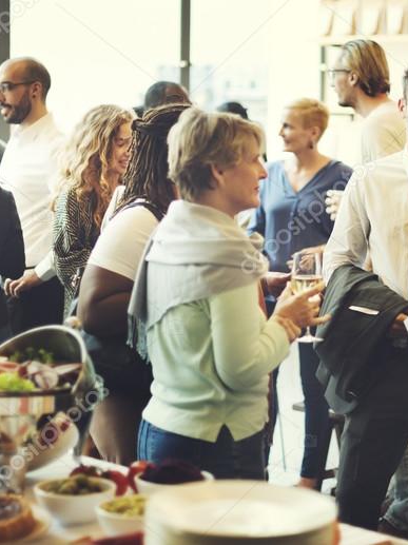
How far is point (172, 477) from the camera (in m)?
2.031
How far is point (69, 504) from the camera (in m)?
1.952
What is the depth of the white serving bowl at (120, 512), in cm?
182.0
